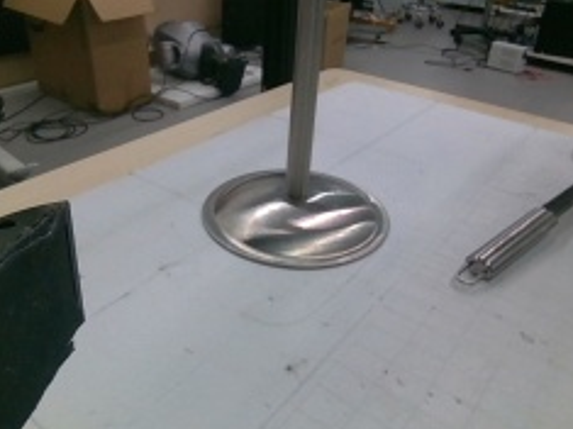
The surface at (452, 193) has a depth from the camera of 48.1cm.
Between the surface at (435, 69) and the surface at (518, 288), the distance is 313.4cm.
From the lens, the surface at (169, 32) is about 263.3cm away.
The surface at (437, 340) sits 31.9cm from the camera.
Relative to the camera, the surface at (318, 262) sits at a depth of 37.5cm.
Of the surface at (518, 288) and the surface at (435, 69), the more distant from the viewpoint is the surface at (435, 69).
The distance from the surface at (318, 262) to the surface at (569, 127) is 45.8cm.
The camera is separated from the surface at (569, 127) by 65.9cm.
